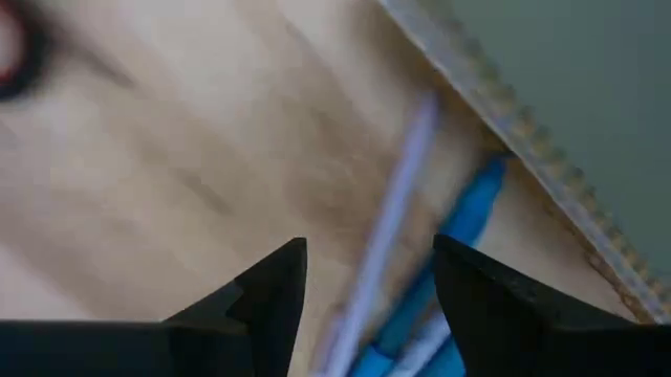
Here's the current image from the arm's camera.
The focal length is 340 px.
**Question:** Distance of the surface at (167, 156) from the lens (cm)? No need to be exact. Tell me briefly.
**Answer:** Roughly 12 cm.

**Question:** Tell me the distance from the viewpoint to the surface at (372, 183). (Unit: cm) No need to be exact. Tell me briefly.
**Answer:** Maybe 13 cm.

**Question:** what's the real distance the surface at (339, 254) to the surface at (167, 156)
(Unit: cm) No need to be exact. Tell me briefly.
**Answer:** About 7 cm, straight-line.

**Question:** Measure how far the surface at (309, 242) and the surface at (415, 306) are from each other. (Unit: cm) No need to be exact. Tell me briefly.
**Answer:** The distance is about 5 cm.

**Question:** I'd like the distance from the camera to the surface at (339, 254). (Unit: cm) No need to be exact. Tell me briefly.
**Answer:** That's 14 cm.

